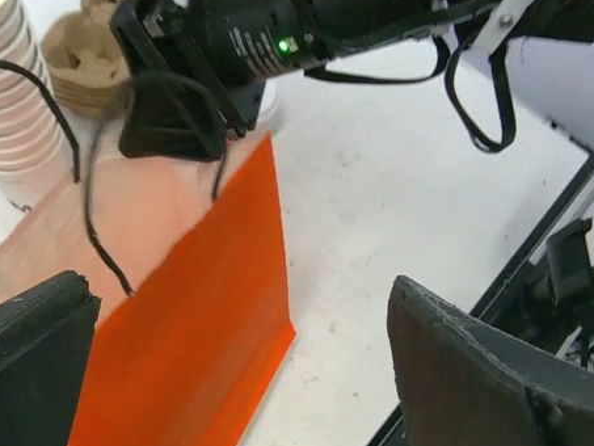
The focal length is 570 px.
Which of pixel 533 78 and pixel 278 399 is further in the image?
pixel 533 78

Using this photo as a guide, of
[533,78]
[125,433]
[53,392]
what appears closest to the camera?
[53,392]

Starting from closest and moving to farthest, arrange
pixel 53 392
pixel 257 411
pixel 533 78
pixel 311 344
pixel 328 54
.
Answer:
pixel 53 392
pixel 328 54
pixel 257 411
pixel 311 344
pixel 533 78

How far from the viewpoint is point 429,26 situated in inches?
10.09

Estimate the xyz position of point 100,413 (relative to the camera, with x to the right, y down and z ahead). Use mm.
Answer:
(-107, 104, 300)

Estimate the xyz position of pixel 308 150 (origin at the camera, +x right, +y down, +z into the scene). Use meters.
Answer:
(0.013, -0.089, 0.698)

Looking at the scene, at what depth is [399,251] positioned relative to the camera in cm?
65.6

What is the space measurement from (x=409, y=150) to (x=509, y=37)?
47.5cm

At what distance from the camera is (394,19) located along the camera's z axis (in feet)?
0.842

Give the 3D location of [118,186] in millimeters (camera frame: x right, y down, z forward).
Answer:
(-116, -24, 362)

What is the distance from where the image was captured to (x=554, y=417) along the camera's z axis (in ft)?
0.214

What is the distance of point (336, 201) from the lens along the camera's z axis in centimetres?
67.1

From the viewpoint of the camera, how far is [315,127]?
0.715 m

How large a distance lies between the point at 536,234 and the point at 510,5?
20.25 inches

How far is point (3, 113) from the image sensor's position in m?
0.427

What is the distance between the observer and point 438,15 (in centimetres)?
24.9

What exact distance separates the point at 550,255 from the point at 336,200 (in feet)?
0.764

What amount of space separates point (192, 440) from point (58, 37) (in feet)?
1.473

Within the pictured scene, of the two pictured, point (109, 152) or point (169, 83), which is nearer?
point (169, 83)

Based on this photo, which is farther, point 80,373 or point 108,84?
point 108,84

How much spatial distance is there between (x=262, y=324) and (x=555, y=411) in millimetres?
426

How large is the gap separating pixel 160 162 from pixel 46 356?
26.2 centimetres

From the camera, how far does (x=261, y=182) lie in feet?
1.215
